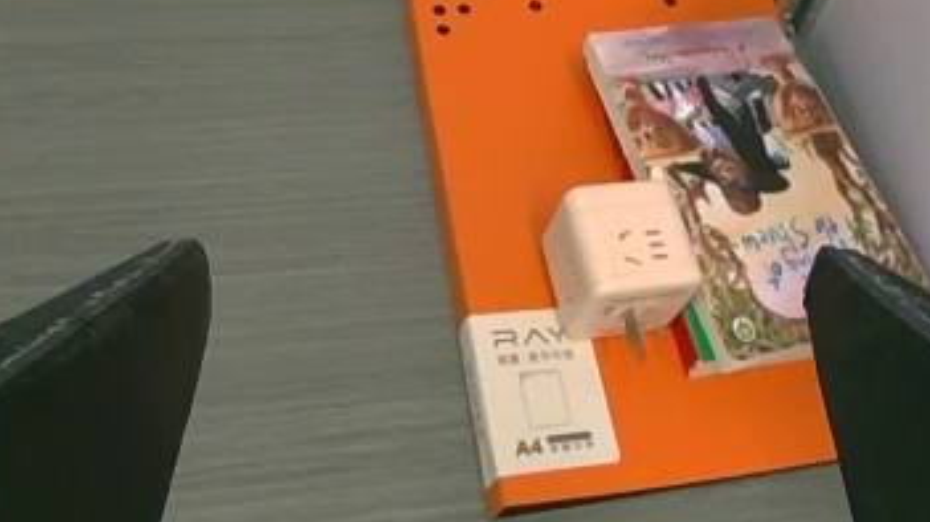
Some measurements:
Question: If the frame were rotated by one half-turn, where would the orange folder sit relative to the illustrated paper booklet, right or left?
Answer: right

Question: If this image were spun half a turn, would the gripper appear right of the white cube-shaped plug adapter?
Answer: yes

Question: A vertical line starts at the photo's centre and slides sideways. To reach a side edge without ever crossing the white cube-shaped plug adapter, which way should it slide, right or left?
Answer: left

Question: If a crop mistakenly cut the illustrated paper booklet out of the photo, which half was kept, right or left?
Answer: left

